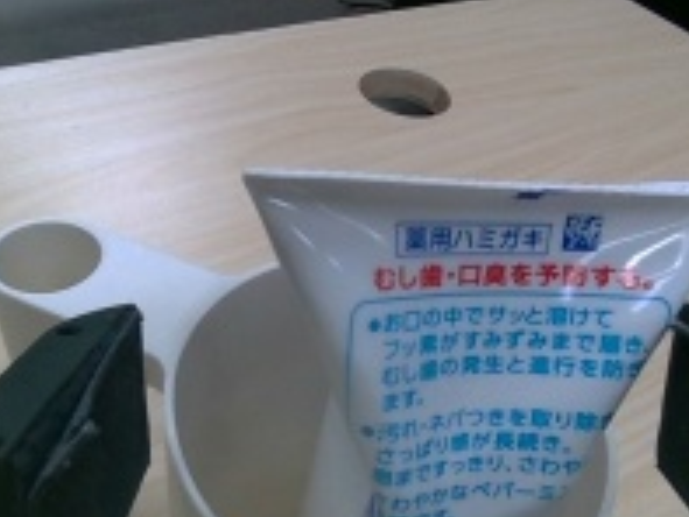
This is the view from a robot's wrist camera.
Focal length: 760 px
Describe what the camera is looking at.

A white tube with Japanese text stands in a white holder that has a large opening and a smaller one to the left. The holder is on a light wooden surface with a hole in it. Dark gripper fingers show at the left and right edges.

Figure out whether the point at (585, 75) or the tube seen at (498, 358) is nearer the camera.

The tube seen at (498, 358)

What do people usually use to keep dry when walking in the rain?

An umbrella or raincoat

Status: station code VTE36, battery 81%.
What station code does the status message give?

VTE36

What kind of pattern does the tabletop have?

It has a pale wood grain pattern.

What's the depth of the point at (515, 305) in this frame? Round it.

4 in

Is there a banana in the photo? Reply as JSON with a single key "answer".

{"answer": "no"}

